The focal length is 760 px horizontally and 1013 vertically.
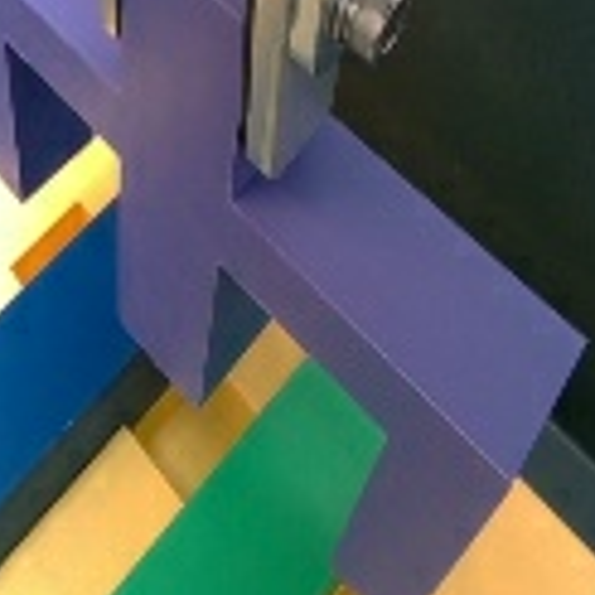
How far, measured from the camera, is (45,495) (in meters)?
0.220

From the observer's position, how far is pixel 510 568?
24.3 cm

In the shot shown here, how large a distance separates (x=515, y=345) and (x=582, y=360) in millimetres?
174

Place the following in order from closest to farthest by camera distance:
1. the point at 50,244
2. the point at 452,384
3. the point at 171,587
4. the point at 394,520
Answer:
the point at 452,384 < the point at 394,520 < the point at 171,587 < the point at 50,244

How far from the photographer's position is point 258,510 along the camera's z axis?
0.210 m

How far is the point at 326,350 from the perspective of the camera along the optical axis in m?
0.154

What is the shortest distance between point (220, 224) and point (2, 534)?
106mm

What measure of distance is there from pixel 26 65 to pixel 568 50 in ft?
0.595

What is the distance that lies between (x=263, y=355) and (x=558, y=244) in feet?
0.389

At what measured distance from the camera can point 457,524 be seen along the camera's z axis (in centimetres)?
15.3

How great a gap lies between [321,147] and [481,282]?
0.125ft

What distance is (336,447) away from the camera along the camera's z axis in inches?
8.67

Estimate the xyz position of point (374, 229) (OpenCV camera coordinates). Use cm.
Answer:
(1.5, -1.0, 15.6)

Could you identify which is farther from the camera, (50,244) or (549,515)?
(50,244)

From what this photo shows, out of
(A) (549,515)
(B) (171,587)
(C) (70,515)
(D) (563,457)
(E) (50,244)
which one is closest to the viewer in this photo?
(B) (171,587)

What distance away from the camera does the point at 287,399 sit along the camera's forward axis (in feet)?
0.735

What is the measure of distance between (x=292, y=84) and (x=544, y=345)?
61 mm

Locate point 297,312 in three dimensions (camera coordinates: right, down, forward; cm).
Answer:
(0.0, 0.2, 15.5)

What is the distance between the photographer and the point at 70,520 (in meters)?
0.226

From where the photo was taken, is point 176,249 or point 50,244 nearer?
point 176,249

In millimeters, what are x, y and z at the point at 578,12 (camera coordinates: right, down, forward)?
(92, -71, 263)

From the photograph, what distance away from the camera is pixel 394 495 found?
16.3cm

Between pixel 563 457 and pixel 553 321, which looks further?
pixel 563 457
